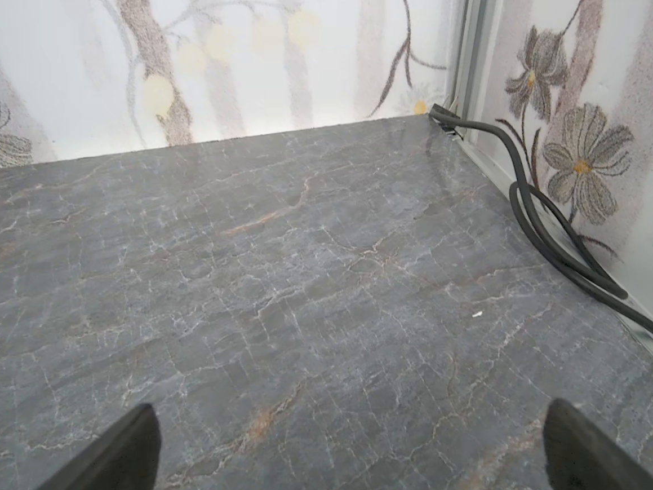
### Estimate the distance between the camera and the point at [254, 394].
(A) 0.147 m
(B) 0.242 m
B

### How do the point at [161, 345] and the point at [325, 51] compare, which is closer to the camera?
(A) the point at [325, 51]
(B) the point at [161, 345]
B

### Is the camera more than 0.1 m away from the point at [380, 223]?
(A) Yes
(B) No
A

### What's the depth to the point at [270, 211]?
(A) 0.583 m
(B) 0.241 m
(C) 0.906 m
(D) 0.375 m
D

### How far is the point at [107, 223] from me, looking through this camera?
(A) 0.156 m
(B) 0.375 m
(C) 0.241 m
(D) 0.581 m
B

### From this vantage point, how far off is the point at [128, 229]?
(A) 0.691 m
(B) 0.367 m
B

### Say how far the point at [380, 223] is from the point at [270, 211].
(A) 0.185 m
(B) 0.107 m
B

